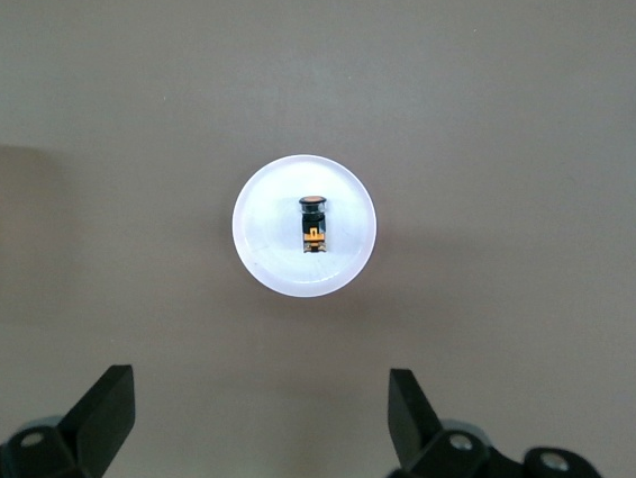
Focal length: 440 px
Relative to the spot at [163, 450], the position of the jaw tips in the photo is higher.
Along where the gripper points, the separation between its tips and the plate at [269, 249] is 42.0 cm.
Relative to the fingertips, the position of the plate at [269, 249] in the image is higher.
